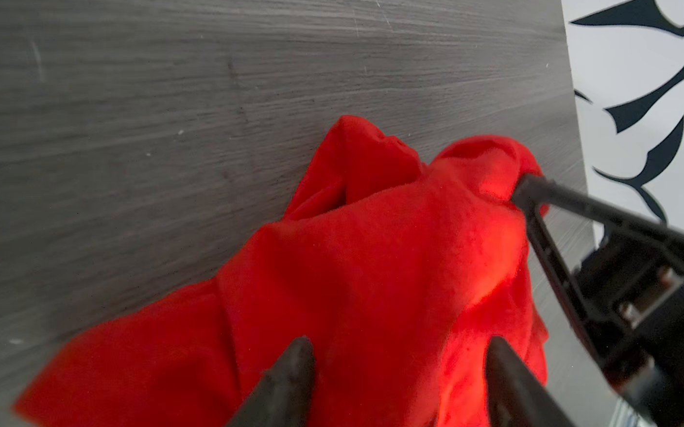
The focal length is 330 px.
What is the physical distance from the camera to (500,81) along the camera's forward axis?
314mm

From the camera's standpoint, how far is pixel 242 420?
0.073m

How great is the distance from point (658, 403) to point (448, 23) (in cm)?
26.9

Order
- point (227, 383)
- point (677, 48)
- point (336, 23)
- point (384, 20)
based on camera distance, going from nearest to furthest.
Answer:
point (227, 383)
point (336, 23)
point (384, 20)
point (677, 48)

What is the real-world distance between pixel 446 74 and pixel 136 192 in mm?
230

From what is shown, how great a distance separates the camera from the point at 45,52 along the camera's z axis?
126 mm

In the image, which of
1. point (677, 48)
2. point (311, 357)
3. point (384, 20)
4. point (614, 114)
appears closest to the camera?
point (311, 357)

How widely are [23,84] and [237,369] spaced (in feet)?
0.377

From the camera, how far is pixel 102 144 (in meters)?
0.137

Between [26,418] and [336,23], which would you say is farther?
[336,23]

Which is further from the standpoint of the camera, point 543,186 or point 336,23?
point 336,23

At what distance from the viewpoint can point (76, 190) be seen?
0.133 metres

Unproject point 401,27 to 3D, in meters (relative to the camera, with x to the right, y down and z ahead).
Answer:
(0.045, -0.131, 0.227)

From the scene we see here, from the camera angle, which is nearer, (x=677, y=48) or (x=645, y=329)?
(x=645, y=329)

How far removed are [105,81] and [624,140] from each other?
2.086 feet

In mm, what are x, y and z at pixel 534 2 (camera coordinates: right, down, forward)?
(255, -262, 372)

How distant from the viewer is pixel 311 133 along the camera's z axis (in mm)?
187

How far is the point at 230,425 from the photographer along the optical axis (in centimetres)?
7.3

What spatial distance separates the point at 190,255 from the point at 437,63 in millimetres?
219

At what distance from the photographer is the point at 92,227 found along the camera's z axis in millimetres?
137

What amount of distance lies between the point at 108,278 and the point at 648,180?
25.81 inches

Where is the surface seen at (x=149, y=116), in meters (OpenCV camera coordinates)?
(-0.077, -0.038, 0.144)

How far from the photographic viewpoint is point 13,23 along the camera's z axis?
122 mm
